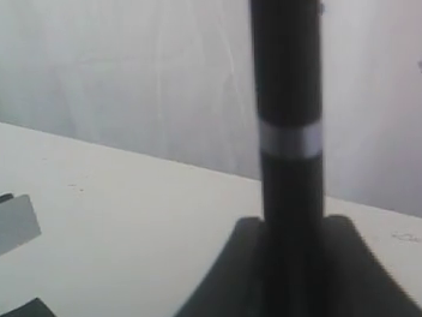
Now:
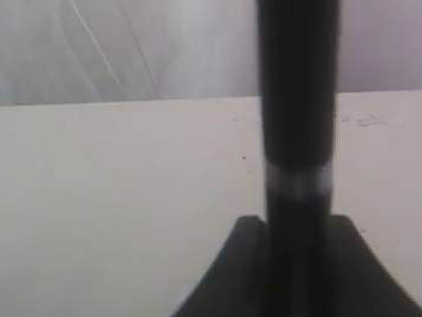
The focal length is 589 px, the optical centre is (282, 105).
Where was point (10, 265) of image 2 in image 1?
[97, 287]
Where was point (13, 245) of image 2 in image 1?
[107, 271]
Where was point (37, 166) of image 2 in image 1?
[155, 210]
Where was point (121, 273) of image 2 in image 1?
out of view
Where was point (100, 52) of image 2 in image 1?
[246, 131]
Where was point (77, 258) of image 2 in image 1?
[151, 299]
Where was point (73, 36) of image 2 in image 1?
[228, 112]
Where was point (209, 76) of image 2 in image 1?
[334, 177]
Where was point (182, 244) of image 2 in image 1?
hidden
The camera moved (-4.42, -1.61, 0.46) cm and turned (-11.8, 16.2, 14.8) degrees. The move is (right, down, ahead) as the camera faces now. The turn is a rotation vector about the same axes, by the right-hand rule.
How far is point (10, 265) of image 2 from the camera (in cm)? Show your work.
In image 1: (97, 287)
Lens distortion: small
With the camera's turn undone = (97, 287) rotated by (11.8, -16.2, -14.8) degrees = (-48, 241)
Shift in x = -48 - 10 = -58 px
Pixels from centre = -48 - 282 = -330 px
Depth = (focal length * move right - pixels from centre * move ahead) / shift = (589 * (-4.42) - (-330) * 0.46) / (-58) = (-2603.38 - (-151.8)) / (-58) = -2451.58 / (-58) = 42.3 cm
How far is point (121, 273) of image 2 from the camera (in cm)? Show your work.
In image 1: out of view, so can't triangulate
Depth by eye ≈ 38.6 cm
